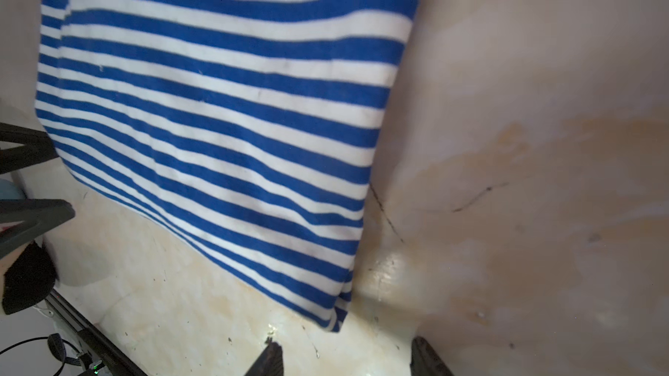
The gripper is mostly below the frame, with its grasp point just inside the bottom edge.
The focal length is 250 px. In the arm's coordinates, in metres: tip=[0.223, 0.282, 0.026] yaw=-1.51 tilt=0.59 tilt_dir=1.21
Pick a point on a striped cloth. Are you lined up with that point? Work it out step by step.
Striped cloth: pixel (208, 107)
Going straight down, the gripper lands at: (362, 328)
Error right in the image: about -0.053 m
Error up in the image: about 0.085 m
Image right, in the arm's axes = (cos(yaw), sin(yaw)) = (cos(-1.51), sin(-1.51)) = (0.061, -0.998)
Image up, in the arm's axes = (-sin(yaw), cos(yaw)) = (0.998, 0.061)
Move = error right * image right + error up * image up = -0.053 * (0.061, -0.998) + 0.085 * (0.998, 0.061) = (0.082, 0.058) m
New position = tip + move = (0.223, 0.282) + (0.082, 0.058) = (0.305, 0.340) m
Distance to move = sqrt(0.082^2 + 0.058^2) = 0.100 m
Lined up (within 0.02 m)? 0.100 >= 0.02, so no
